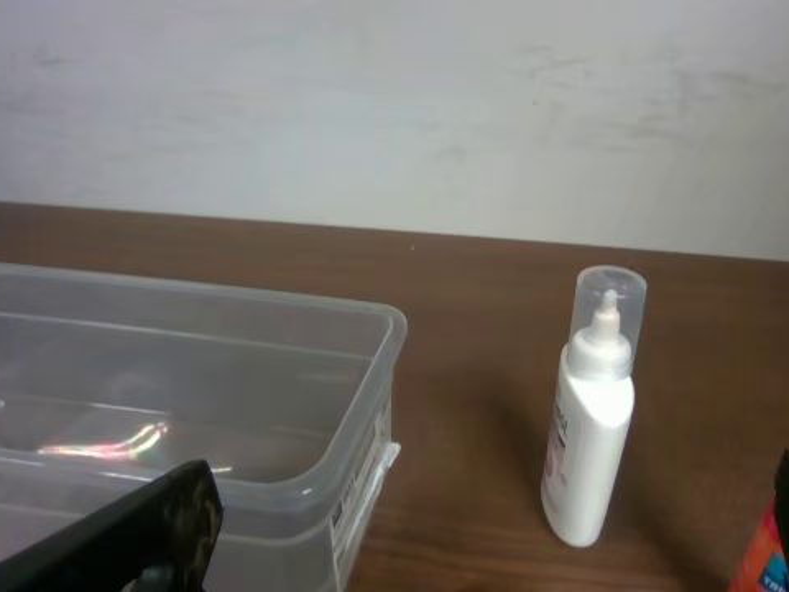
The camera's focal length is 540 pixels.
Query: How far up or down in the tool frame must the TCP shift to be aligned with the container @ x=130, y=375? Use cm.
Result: 11.2 centimetres down
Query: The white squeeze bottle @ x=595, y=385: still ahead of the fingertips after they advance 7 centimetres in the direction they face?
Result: Yep
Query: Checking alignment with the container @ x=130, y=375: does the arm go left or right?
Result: Left
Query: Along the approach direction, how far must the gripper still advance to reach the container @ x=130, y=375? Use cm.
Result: 20.6 centimetres
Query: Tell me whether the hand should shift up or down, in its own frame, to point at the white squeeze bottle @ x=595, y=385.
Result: Down
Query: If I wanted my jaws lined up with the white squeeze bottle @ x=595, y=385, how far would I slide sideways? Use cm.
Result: 5.3 centimetres right
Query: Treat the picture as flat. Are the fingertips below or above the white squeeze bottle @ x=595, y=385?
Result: Below
